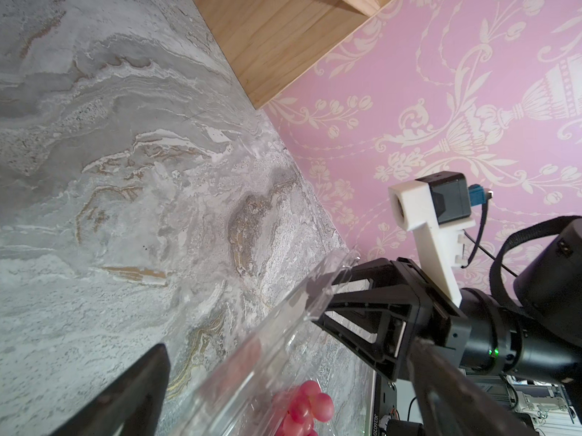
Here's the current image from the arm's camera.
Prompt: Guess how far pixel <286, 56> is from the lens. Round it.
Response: 35 centimetres

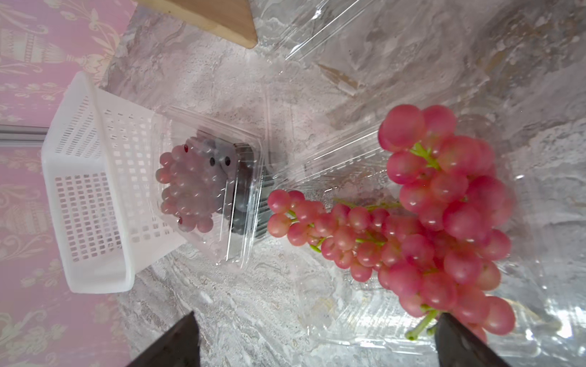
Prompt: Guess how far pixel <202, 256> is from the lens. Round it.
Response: 40 centimetres

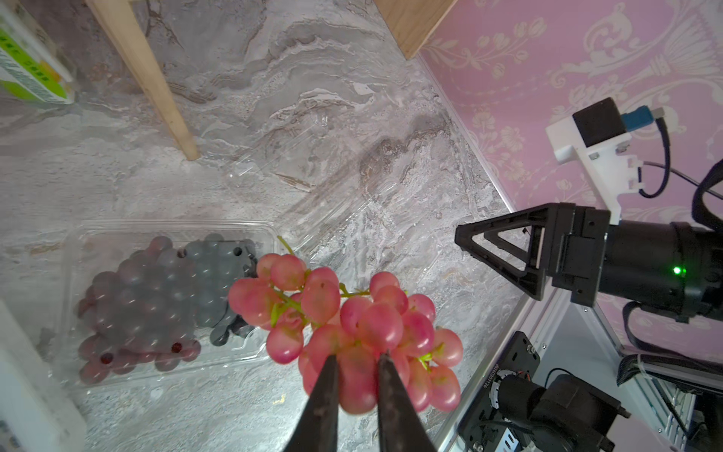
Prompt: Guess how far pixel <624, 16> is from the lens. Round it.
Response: 32 centimetres

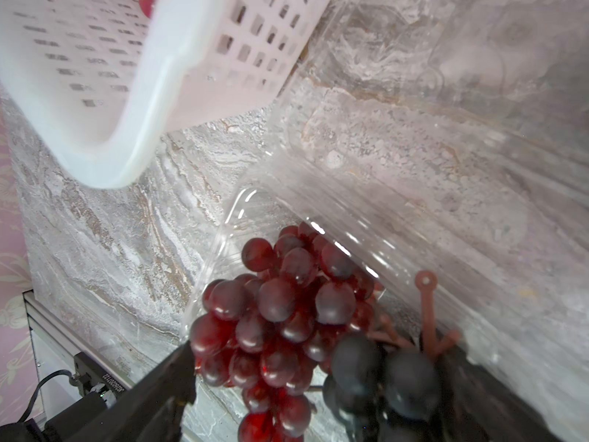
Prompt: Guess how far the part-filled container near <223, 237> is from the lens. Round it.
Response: 21 centimetres

